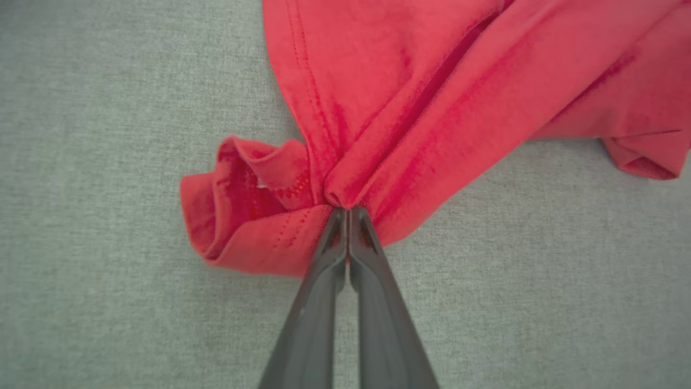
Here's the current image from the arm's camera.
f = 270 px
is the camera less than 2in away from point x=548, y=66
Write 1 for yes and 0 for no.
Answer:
0
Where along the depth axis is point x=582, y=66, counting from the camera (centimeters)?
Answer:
The camera is 10.7cm from point x=582, y=66.
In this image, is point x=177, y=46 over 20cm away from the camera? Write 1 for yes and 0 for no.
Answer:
0
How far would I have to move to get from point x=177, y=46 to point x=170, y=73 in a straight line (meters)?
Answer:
It comes to 0.015m.
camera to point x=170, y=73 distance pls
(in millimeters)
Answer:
The camera is 115mm from point x=170, y=73.
